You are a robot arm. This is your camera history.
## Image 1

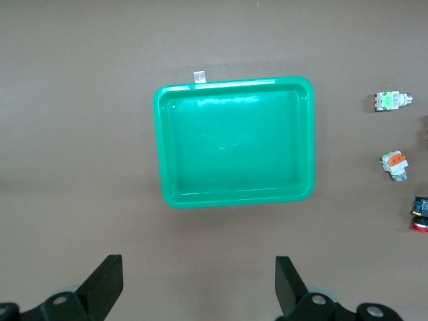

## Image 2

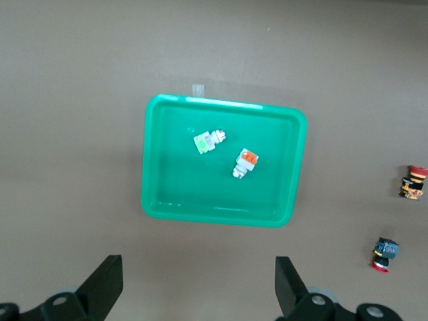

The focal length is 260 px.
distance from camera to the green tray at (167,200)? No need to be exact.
Around 58 centimetres
